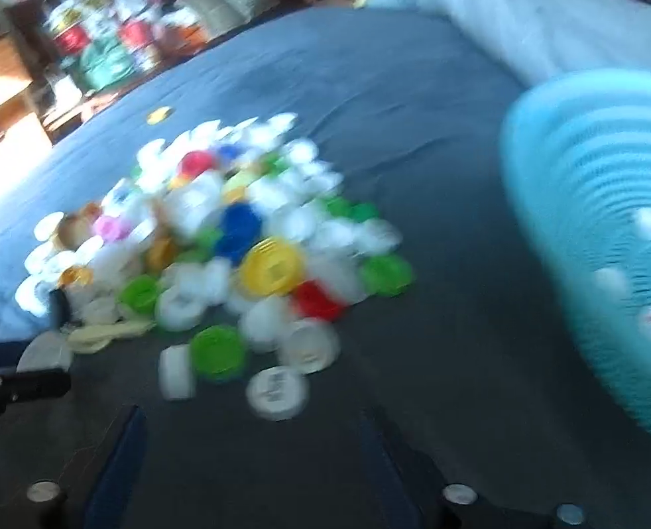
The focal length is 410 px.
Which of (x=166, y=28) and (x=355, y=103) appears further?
(x=166, y=28)

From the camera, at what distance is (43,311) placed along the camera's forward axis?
10.60 inches

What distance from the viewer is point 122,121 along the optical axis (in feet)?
2.012

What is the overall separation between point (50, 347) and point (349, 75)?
583 millimetres

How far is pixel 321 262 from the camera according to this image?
260mm

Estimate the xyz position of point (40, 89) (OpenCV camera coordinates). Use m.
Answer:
(-0.958, -0.660, 1.084)

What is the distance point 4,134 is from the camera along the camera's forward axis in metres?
0.914

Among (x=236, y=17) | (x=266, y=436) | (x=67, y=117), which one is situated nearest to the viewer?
(x=266, y=436)

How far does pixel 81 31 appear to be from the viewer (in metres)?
1.165

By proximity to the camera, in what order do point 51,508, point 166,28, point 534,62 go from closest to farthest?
1. point 51,508
2. point 534,62
3. point 166,28

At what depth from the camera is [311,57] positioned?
0.714 m

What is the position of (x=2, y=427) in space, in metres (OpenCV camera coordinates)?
(-0.219, 0.110, 0.199)

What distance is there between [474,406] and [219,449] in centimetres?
14.0

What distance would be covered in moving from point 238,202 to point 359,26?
0.822 m

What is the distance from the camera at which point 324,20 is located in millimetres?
978

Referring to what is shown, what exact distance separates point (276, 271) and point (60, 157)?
1.763ft

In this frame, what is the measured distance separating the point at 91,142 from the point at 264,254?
0.500 m

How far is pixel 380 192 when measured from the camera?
36.1 cm

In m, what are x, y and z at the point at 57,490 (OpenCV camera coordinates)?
(-0.049, 0.043, 0.056)

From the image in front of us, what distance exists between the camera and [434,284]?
27.3 cm

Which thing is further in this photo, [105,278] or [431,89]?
[431,89]

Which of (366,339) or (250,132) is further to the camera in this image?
(250,132)

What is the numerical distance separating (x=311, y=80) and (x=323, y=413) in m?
0.551
